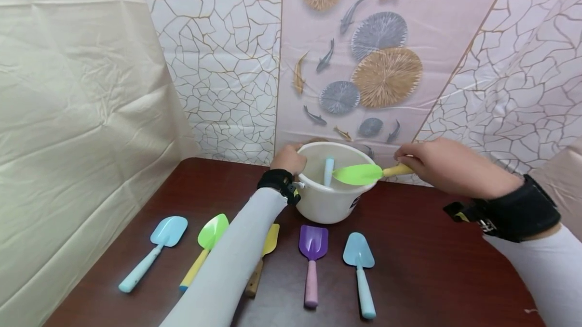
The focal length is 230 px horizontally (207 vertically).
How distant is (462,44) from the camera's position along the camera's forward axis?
0.48 meters

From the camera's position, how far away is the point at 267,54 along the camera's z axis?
553 millimetres

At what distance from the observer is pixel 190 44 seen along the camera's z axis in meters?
0.51

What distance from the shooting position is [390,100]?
1.905 feet

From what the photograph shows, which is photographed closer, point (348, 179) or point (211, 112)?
point (348, 179)

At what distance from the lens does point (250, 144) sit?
766 millimetres

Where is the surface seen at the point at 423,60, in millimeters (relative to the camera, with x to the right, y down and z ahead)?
(284, -246, 505)

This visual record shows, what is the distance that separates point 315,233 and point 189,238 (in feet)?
1.03

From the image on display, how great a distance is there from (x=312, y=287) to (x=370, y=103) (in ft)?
1.59

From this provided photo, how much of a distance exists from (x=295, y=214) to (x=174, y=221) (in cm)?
30.9

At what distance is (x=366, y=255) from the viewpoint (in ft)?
1.86

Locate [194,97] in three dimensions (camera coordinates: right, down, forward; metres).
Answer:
(-0.262, -0.198, 0.618)

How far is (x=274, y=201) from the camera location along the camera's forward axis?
0.44 m

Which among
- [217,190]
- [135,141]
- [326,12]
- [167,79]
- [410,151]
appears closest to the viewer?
[410,151]

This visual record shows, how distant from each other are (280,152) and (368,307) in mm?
394

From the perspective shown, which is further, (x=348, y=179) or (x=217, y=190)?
(x=217, y=190)

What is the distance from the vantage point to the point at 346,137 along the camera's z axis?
0.68 meters

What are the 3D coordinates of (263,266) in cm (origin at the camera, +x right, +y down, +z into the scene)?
(-6.2, 26.0, 53.1)

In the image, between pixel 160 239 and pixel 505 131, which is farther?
pixel 505 131

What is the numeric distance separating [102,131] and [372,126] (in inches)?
24.54

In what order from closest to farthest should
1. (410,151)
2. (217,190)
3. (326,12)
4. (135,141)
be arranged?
(410,151) → (326,12) → (135,141) → (217,190)

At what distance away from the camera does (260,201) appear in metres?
0.43

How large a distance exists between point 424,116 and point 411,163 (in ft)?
1.01
